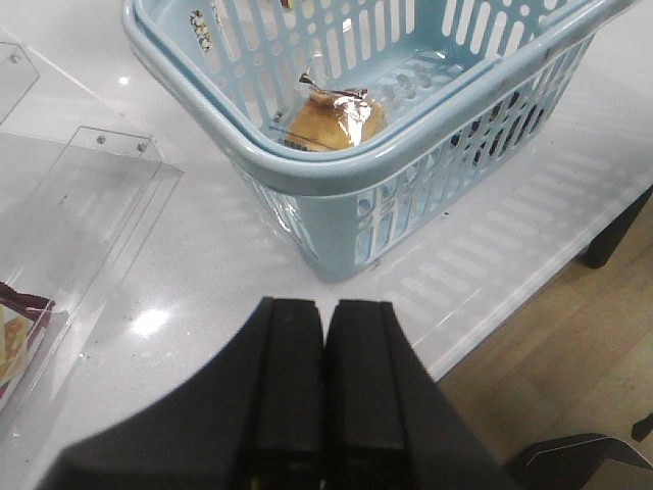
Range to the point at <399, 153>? 9.8 inches.
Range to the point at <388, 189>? 13.5 inches.
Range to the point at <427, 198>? 14.8 inches.
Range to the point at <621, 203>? 16.7 inches.
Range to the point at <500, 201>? 17.0 inches.
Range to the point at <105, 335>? 15.8 inches.
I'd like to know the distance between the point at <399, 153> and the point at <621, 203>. roughly 10.8 inches
